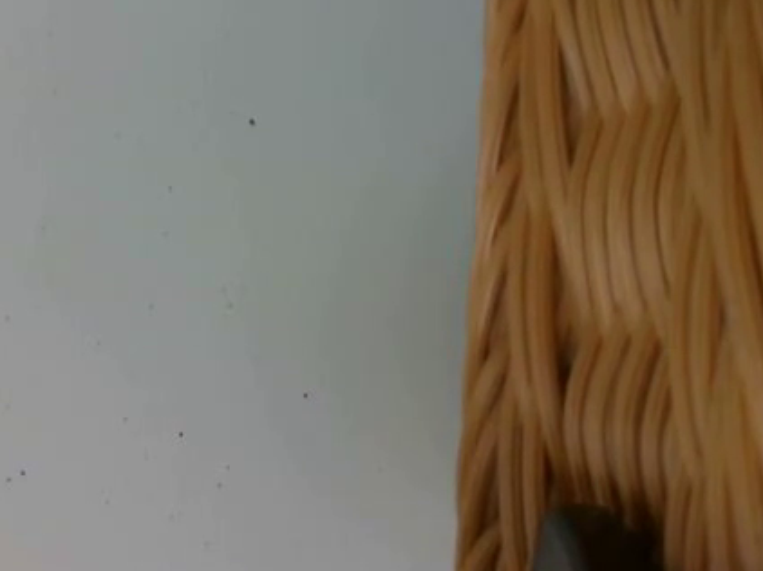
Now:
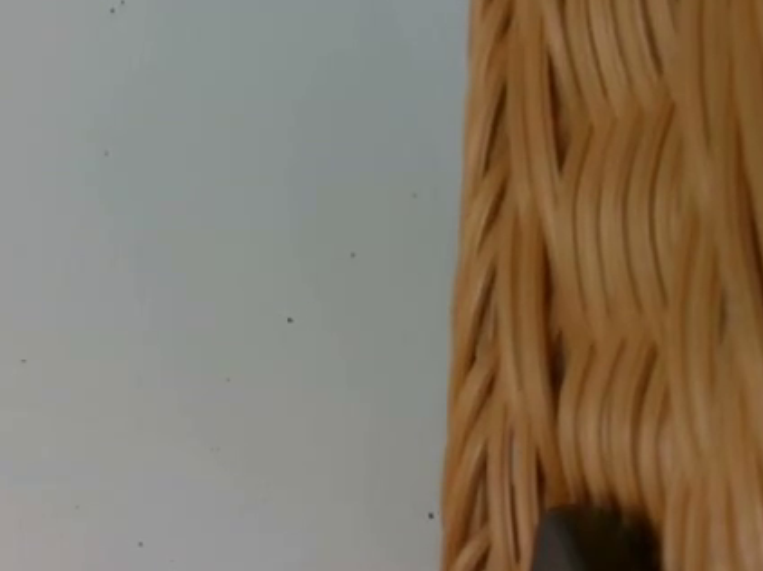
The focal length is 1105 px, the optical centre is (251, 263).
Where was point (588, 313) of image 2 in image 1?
moved
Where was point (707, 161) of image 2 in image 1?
moved
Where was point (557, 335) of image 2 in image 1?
moved
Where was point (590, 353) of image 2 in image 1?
moved
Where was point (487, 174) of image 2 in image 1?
moved
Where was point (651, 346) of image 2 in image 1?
moved
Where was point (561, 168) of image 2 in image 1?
moved
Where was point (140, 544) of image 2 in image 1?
out of view
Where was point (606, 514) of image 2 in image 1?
on the gripper
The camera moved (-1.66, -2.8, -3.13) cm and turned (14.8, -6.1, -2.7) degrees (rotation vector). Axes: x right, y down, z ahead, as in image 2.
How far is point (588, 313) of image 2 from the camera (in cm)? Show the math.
Match in image 1: it moved, so can't triangulate
Depth by eye: about 12.8 cm
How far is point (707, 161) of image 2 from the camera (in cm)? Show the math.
Match in image 1: it moved, so can't triangulate
Depth by eye: about 10.5 cm
